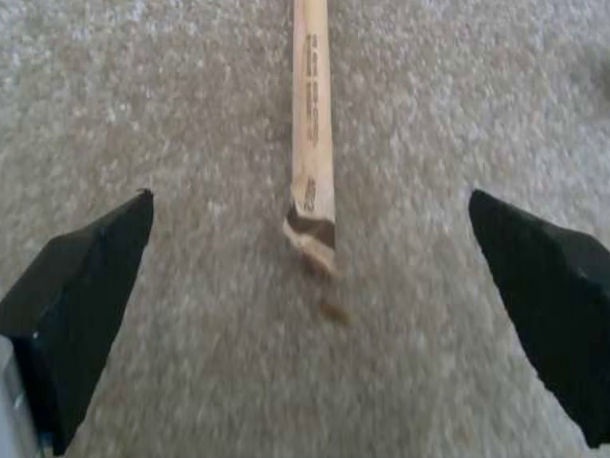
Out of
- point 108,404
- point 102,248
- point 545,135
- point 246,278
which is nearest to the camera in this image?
point 102,248

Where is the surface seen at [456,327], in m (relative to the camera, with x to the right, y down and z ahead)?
(0.059, 0.029, 0.156)

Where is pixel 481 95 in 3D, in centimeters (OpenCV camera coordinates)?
(9.4, -5.4, 21.0)

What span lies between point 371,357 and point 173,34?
0.457ft

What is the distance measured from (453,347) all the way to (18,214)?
6.48 inches

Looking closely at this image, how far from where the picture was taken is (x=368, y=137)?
0.183 m

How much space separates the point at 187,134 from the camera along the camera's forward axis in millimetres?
161

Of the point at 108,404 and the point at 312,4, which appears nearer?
the point at 108,404

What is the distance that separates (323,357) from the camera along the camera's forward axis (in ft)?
0.458

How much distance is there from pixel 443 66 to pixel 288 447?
0.167 m

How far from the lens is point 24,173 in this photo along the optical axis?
5.40 inches

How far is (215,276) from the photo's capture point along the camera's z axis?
0.141 metres

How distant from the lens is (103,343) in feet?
0.294

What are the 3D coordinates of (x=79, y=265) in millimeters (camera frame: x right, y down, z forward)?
(-49, 6, 81)

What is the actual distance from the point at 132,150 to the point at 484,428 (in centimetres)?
15.4

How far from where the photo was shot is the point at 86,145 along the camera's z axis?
5.79 inches

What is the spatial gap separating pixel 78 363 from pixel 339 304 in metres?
0.092

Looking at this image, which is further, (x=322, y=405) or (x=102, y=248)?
(x=322, y=405)

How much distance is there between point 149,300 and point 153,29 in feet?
0.334

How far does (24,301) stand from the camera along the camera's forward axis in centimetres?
7.2

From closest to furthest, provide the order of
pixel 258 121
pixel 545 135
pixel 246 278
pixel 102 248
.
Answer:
1. pixel 102 248
2. pixel 246 278
3. pixel 258 121
4. pixel 545 135

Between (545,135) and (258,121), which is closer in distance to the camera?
(258,121)

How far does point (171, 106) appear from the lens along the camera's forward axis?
0.536ft
